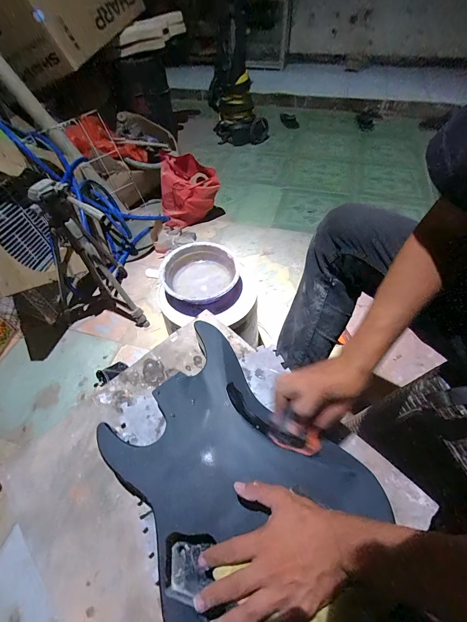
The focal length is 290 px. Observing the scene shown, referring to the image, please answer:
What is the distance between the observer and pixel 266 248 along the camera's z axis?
1359mm

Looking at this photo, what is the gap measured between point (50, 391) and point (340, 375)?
3.158ft

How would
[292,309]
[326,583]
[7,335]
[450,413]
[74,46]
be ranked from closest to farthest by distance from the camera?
[326,583] < [450,413] < [292,309] < [7,335] < [74,46]

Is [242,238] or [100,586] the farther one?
[242,238]

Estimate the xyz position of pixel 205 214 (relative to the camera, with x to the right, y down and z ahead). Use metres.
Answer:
(-0.140, -0.484, 1.445)

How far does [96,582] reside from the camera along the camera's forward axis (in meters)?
0.379

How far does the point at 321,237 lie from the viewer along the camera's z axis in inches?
21.22

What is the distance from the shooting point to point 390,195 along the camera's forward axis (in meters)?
1.667

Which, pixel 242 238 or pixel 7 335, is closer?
pixel 7 335

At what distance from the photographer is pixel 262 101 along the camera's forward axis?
195.1 centimetres

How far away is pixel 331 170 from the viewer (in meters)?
1.806

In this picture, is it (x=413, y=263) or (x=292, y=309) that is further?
(x=292, y=309)

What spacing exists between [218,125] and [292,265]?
1.275 m

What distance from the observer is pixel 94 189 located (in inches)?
49.01

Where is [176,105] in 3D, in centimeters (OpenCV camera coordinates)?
(-44.4, -159.2, 224.0)

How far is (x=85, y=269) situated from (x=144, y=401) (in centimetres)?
77.0

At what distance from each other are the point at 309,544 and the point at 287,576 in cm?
3.6

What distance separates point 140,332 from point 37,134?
872 mm

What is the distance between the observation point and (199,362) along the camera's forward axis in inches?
22.18

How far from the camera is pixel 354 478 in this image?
386 mm

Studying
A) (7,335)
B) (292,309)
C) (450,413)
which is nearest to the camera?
(450,413)

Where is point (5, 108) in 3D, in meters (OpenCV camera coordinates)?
(-0.980, -0.871, 1.245)

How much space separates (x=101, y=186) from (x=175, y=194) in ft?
1.078
